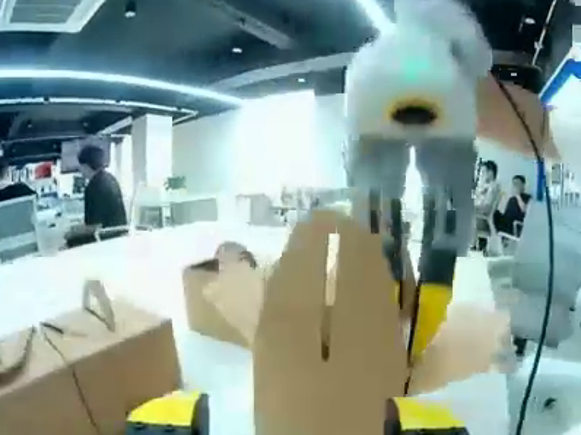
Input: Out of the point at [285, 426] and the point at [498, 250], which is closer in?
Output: the point at [285, 426]
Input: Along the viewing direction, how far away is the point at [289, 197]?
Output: about 5.05 meters
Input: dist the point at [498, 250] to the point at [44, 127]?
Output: about 7.31 meters
